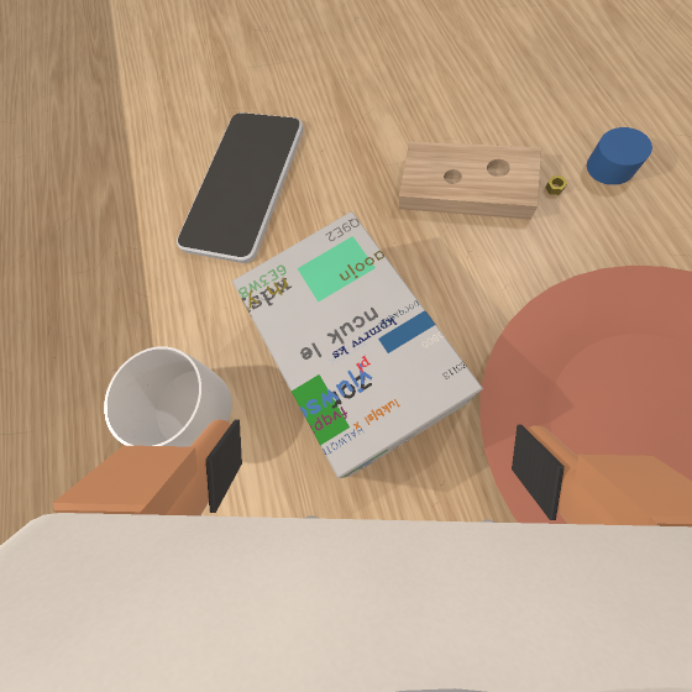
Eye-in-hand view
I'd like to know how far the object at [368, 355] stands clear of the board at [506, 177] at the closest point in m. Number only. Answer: 0.053
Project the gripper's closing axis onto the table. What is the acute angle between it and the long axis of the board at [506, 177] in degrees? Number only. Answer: 10
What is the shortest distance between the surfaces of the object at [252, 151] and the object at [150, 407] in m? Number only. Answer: 0.096
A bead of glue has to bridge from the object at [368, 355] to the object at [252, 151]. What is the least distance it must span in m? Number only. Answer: 0.047
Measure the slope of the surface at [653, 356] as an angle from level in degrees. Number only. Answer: 0
